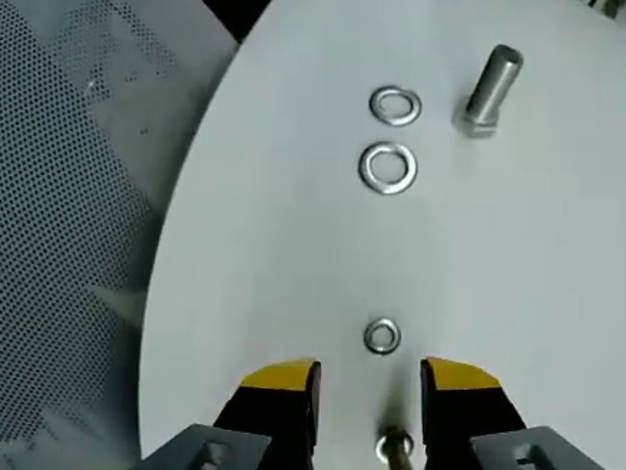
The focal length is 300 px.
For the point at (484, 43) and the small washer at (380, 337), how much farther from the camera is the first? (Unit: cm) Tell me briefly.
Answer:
Something like 5.0 cm.
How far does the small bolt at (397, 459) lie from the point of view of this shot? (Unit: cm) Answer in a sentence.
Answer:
I'd say 10.7 cm.
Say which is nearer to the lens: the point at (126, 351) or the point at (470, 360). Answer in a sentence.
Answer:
I'd say the point at (470, 360).
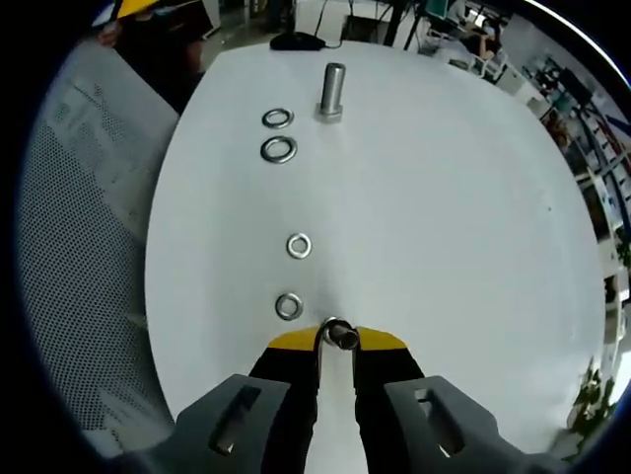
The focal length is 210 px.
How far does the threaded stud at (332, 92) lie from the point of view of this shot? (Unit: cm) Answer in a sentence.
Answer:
I'd say 17.0 cm.
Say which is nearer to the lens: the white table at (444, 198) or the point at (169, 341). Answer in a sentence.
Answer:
I'd say the point at (169, 341).
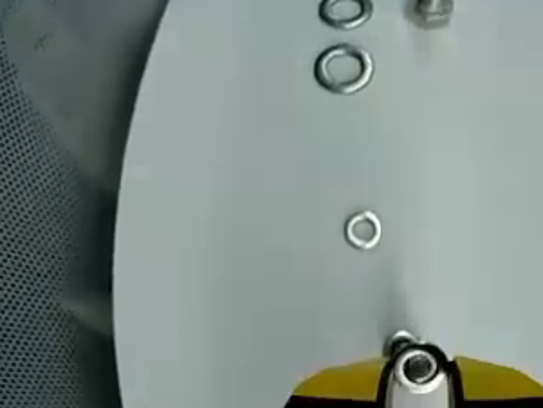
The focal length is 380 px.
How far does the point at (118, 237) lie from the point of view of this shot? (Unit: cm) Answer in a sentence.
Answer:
I'd say 22.1 cm.
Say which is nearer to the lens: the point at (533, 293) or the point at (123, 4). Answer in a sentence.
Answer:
I'd say the point at (533, 293).
